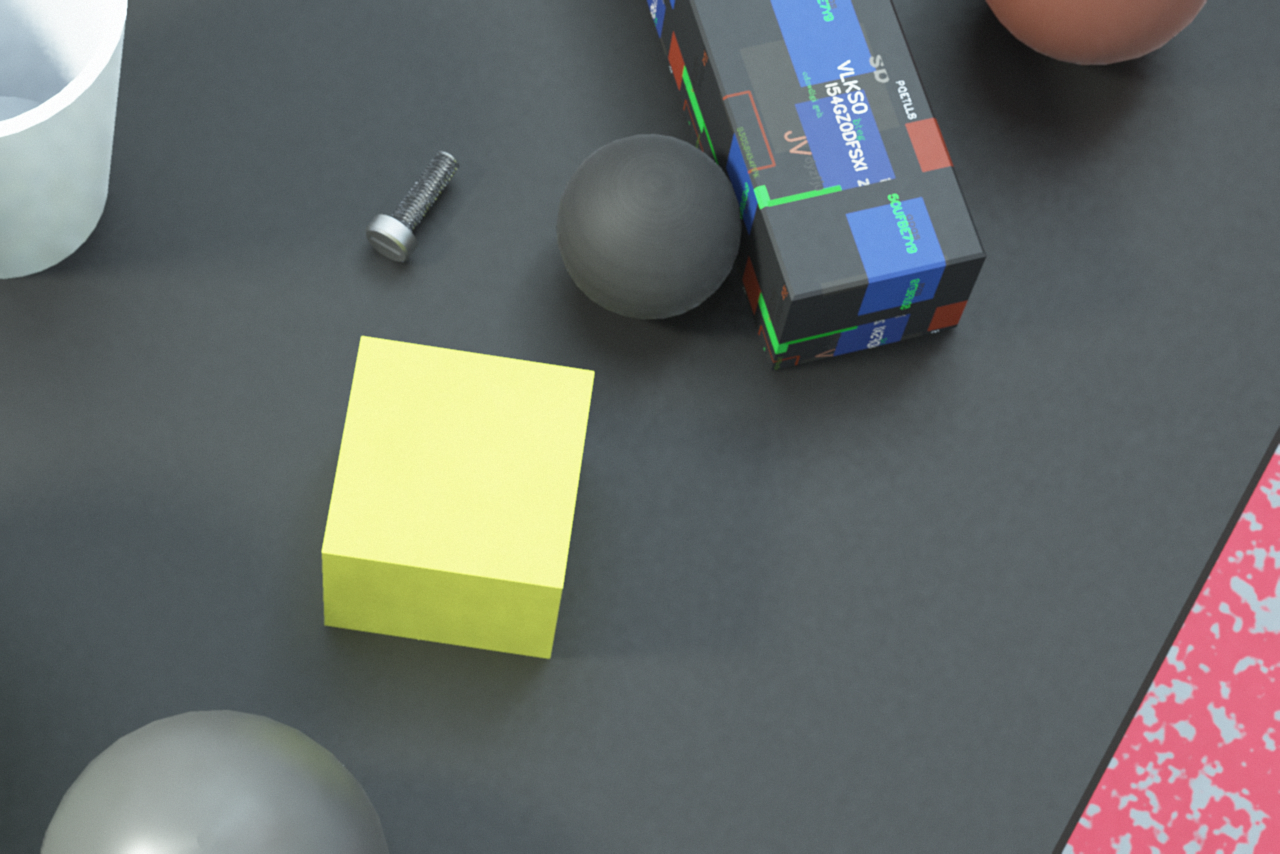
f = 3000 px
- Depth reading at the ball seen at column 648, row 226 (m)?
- Close to 0.627 metres.
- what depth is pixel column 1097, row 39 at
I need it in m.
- It's about 0.662 metres away.
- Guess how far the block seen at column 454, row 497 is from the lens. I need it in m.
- The depth is 0.594 metres.
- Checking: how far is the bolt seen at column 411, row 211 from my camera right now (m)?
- I'd estimate 0.657 metres.
